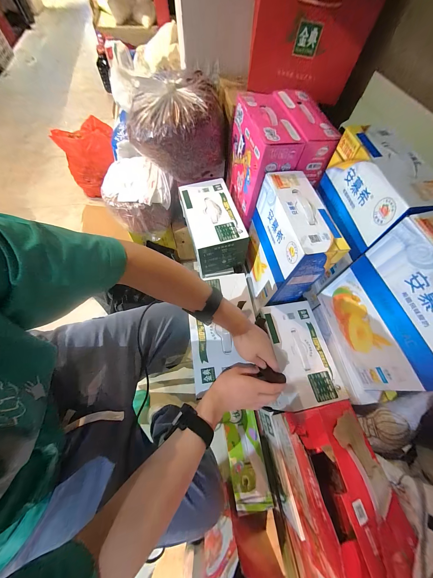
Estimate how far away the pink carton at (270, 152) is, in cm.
61.7
